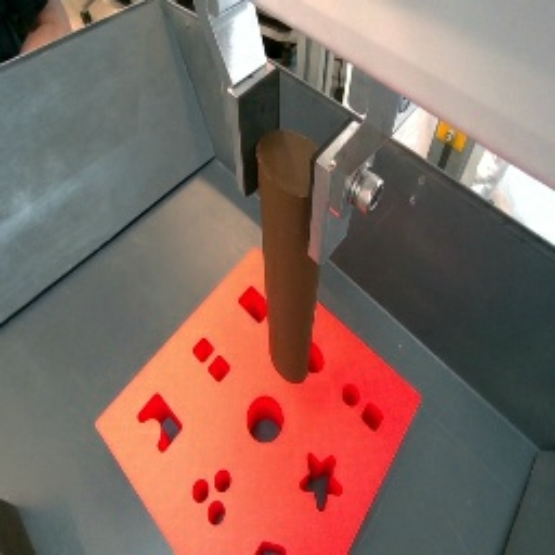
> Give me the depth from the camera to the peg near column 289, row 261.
~161 millimetres.
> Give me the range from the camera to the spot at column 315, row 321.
~378 millimetres.
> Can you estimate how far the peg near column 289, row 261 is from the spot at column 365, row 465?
~213 millimetres.
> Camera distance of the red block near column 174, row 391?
~338 millimetres.
